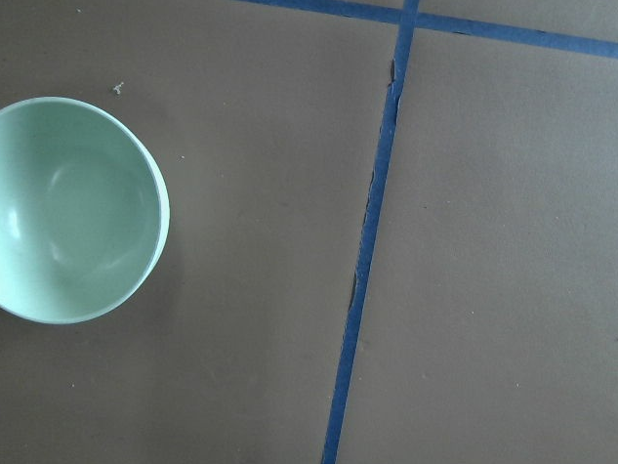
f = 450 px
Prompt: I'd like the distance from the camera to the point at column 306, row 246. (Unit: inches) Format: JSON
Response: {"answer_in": 12.5}

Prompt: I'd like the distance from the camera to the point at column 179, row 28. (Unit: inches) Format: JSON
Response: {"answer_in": 12.2}

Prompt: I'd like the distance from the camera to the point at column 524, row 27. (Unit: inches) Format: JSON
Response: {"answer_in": 11.7}

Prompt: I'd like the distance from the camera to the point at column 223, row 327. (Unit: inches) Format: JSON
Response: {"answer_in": 12.8}

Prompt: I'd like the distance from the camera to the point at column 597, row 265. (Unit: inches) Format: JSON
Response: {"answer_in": 12.1}

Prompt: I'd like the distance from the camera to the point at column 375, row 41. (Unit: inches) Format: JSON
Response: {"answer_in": 12.0}

